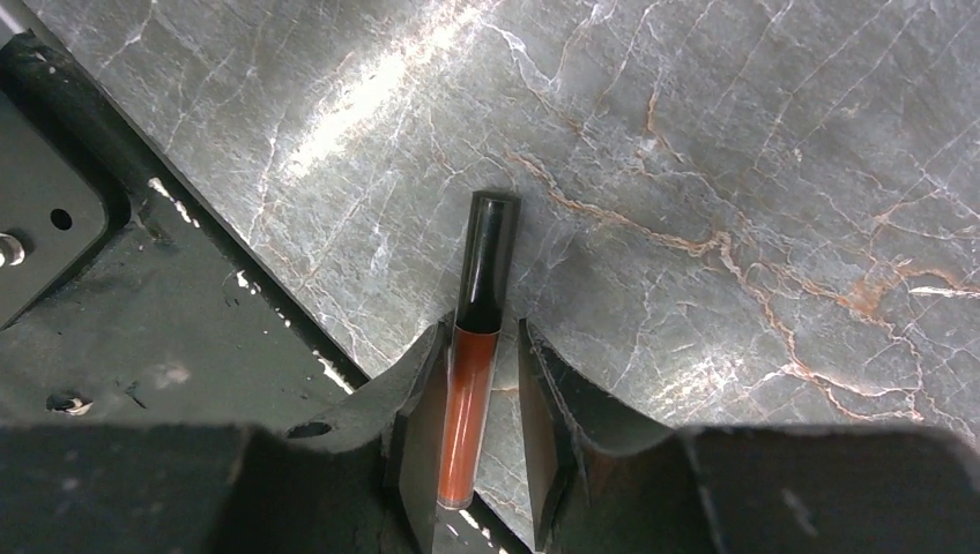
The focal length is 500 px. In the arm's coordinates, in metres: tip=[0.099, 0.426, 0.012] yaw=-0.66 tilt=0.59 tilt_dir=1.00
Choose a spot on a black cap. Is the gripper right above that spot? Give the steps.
Black cap: at (495, 208)
Going straight down, the gripper lands at: (482, 334)
Gap right in the picture ≈ 0.004 m
Gap up in the picture ≈ 0.040 m
Picture right, in the arm's axes = (cos(yaw), sin(yaw)) = (cos(-0.66), sin(-0.66)) = (0.790, -0.613)
Picture up, in the arm's axes = (-sin(yaw), cos(yaw)) = (0.613, 0.790)
Move = gap right × picture right + gap up × picture up = 0.004 × (0.790, -0.613) + 0.040 × (0.613, 0.790) = (0.028, 0.029) m
New position = tip + move = (0.099, 0.426) + (0.028, 0.029) = (0.127, 0.455) m
Length of the move = √(0.028² + 0.029²) = 0.040 m
Lined up (within 0.02 m)? 0.040 ≥ 0.02, so no
